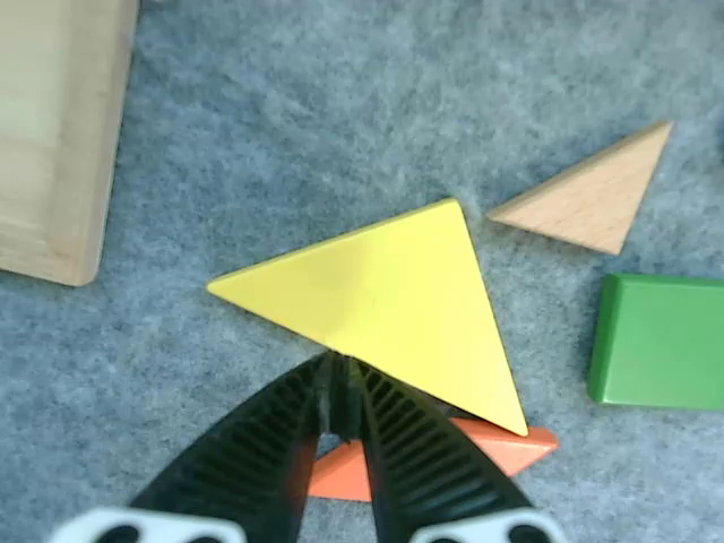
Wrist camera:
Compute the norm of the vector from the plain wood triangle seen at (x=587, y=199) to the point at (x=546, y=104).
2.6 cm
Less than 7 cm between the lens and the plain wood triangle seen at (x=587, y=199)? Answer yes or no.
No
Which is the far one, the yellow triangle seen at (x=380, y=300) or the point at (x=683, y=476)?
The point at (x=683, y=476)
